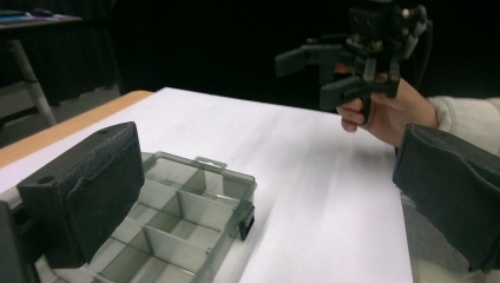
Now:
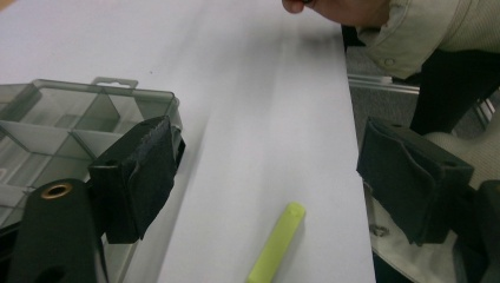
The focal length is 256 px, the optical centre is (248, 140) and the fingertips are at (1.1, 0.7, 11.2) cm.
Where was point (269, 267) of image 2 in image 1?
out of view
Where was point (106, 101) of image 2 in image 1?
[201, 175]
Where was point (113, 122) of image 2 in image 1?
[200, 191]
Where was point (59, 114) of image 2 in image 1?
[161, 178]
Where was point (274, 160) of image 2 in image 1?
[327, 249]
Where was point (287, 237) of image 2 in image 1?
out of view
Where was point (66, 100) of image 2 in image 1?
[170, 169]
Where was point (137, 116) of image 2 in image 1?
[219, 190]
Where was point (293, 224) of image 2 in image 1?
out of view
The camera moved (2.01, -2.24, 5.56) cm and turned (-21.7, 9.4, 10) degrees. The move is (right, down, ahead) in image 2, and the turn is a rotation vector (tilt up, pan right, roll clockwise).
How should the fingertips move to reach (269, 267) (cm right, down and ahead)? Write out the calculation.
In image 1: out of view, so can't triangulate
Depth by eye ~ 15.7 cm
Right of the camera = (x - centre x) * depth / focal length = (269 - 248) * 15.7 / 256 = 1.3 cm
Down from the camera = (y - centre y) * depth / focal length = (267 - 140) * 15.7 / 256 = 7.8 cm
Offset = (right, down, depth) - fingertips = (1.3, 7.8, 15.7) - (1.1, 0.7, 11.2) = (0.2, 7.1, 4.5) cm
Is that point where the fingertips would close? no
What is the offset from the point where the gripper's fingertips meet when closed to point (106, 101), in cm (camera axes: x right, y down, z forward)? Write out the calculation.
In image 1: (201, 175)
Lens distortion: small
Corrected for the turn = (201, 175) rotated by (21.7, -9.4, -10) degrees = (153, 88)
Disparity in x = 153 - 106 = 47 px
Pixels from centre = 153 - 248 = -95 px
Depth = (focal length * move right - pixels from centre * move ahead) / disparity = (256 * 2.01 - (-95) * 5.56) / 47 = (514.56 - (-528.2)) / 47 = 1042.76 / 47 = 22.2 cm
Right of the camera = (x - centre x) * depth / focal length = (106 - 248) * 22.2 / 256 = -12.3 cm
Down from the camera = (y - centre y) * depth / focal length = (101 - 140) * 22.2 / 256 = -3.4 cm
Offset = (right, down, depth) - fingertips = (-12.3, -3.4, 22.2) - (1.1, 0.7, 11.2) = (-13.4, -4.1, 11.0) cm
Is that point where the fingertips would close? no
